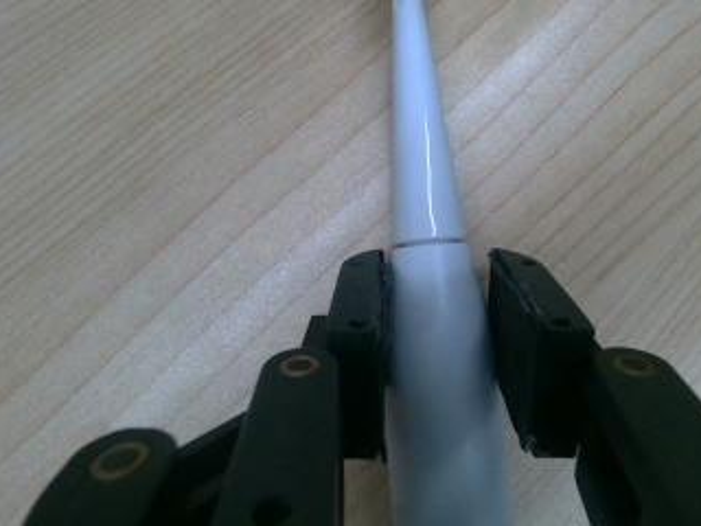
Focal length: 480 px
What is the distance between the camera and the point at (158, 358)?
11.5 centimetres
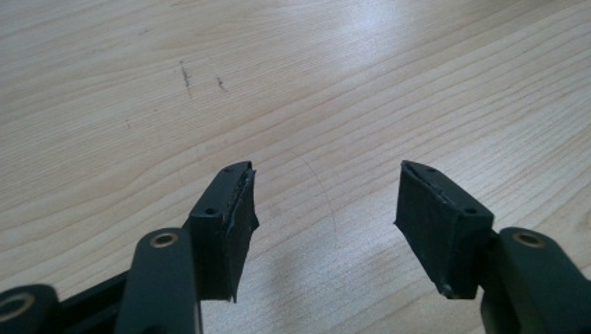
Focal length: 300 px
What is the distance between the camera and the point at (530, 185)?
14.0 centimetres
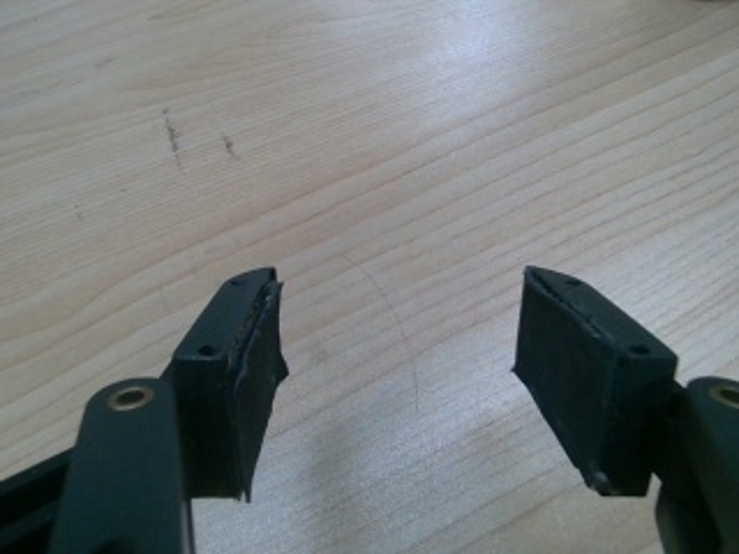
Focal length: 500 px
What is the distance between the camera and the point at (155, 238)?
17.9 centimetres
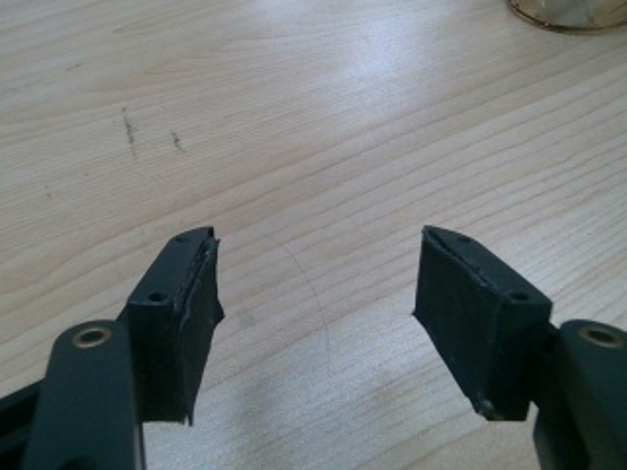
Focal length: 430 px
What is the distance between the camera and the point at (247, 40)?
24.8 centimetres
